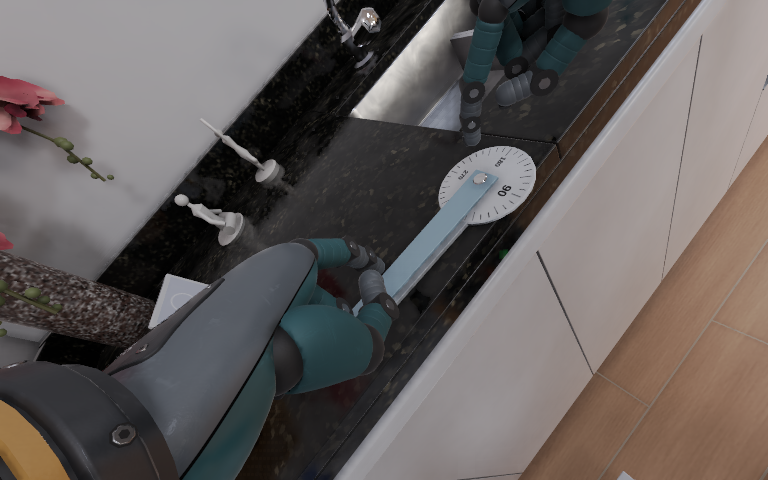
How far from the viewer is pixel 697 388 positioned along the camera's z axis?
0.762 meters

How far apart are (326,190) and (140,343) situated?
0.335 metres

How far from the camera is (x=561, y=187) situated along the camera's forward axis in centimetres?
25.1

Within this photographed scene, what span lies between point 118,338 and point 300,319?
61.7cm

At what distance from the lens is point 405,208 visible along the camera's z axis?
285 millimetres

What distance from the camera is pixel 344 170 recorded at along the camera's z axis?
0.399 meters

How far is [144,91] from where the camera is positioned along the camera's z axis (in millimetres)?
508

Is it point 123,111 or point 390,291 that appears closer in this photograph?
point 390,291

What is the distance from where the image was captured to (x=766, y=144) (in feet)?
3.078

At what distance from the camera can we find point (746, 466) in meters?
0.662

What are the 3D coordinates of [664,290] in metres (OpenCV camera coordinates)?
(0.869, 0.156, 0.899)

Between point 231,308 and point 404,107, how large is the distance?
0.606 meters

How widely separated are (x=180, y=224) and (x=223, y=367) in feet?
2.136

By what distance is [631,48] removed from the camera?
0.229m

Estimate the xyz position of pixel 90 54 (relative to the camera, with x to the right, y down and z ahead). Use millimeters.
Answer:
(-464, -293, 459)

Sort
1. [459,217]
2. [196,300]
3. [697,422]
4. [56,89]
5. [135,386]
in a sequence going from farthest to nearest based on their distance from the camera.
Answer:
1. [697,422]
2. [56,89]
3. [459,217]
4. [196,300]
5. [135,386]

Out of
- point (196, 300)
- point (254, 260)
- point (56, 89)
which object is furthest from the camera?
point (56, 89)

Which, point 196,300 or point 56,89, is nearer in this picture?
point 196,300

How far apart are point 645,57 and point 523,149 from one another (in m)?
0.134

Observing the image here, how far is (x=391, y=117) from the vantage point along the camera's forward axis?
0.599 meters

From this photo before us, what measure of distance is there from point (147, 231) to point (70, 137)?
7.31 inches

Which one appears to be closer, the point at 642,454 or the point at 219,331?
the point at 219,331

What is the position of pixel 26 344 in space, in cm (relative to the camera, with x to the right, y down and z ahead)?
(-66.6, 19.5, 54.0)
